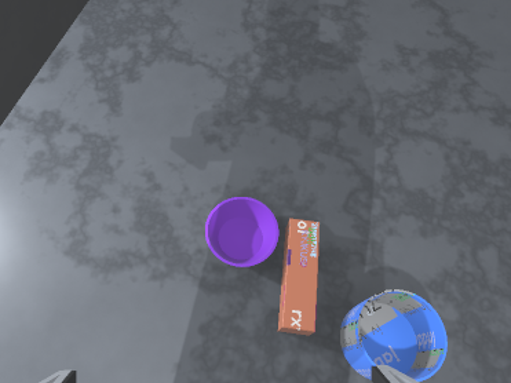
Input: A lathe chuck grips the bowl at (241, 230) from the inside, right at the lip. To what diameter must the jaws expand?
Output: 7.6 cm
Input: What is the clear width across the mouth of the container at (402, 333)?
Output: 7.9 cm
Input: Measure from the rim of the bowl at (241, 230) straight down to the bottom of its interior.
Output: 2.6 cm
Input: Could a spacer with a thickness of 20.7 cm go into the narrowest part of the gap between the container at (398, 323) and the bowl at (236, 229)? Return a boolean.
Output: false
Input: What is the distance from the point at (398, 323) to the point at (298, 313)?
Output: 11.8 cm
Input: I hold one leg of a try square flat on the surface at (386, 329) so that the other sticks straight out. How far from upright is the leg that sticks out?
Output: 0 deg
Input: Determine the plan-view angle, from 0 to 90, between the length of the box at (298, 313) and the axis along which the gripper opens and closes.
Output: 81 deg
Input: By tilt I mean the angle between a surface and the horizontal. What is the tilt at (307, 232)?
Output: 0 deg
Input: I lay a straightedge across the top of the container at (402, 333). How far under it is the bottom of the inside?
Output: 6.0 cm
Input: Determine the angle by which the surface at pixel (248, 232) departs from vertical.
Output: 90 deg
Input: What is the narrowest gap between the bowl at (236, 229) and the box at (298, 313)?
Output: 1.1 cm
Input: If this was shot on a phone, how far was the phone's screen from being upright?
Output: 65 deg
